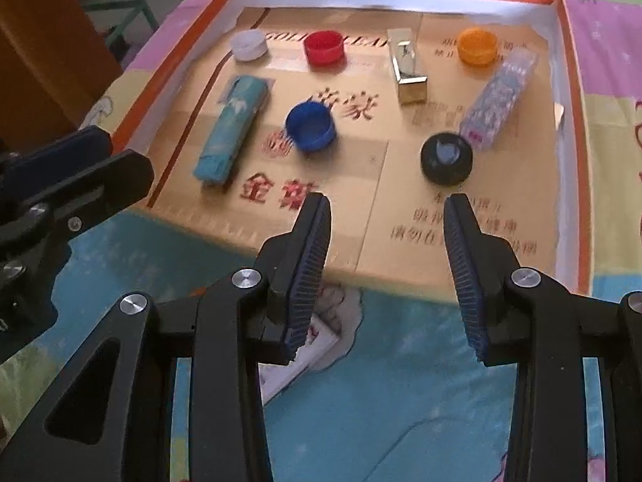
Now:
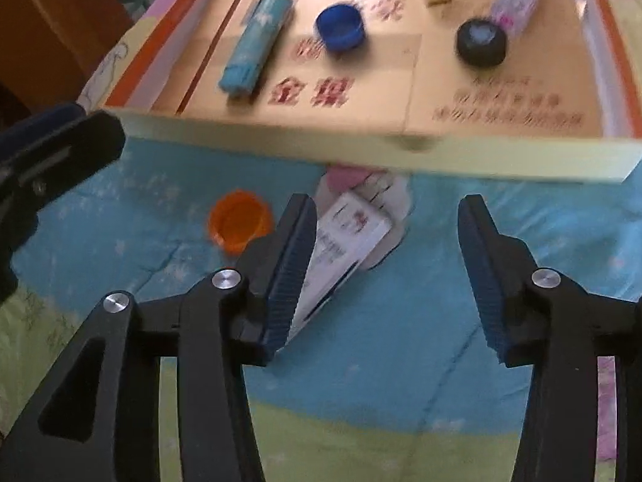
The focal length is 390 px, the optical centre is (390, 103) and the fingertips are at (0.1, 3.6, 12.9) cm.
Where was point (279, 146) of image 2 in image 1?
[246, 246]
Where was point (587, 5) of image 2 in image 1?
[565, 112]
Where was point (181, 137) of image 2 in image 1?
[159, 217]
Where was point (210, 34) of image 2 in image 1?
[189, 108]
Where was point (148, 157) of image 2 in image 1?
[130, 231]
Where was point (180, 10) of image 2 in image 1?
[165, 73]
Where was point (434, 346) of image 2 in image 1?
[368, 440]
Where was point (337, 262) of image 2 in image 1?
[291, 367]
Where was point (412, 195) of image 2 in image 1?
[362, 310]
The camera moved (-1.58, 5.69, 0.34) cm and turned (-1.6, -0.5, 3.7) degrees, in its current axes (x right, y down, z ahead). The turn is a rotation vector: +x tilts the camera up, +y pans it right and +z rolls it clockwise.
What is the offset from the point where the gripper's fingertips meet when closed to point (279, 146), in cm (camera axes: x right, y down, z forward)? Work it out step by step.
Same point in image 1: (246, 246)
Lens distortion: too large to triangulate
Depth ≈ 18.2 cm
Right of the camera ≈ -5.3 cm
Down from the camera ≈ 2.1 cm
Offset = (right, down, depth) − fingertips = (-5.3, 2.1, 18.2) − (0.1, 3.6, 12.9) = (-5.4, -1.5, 5.3) cm
Between the fingers? no
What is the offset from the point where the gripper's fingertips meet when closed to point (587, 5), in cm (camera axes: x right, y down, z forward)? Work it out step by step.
Same point in image 1: (565, 112)
Lens distortion: too large to triangulate
Depth ≈ 22.2 cm
Right of the camera ≈ 12.7 cm
Down from the camera ≈ -6.2 cm
Offset = (right, down, depth) − fingertips = (12.7, -6.2, 22.2) − (0.1, 3.6, 12.9) = (12.6, -9.8, 9.3) cm
Between the fingers? no
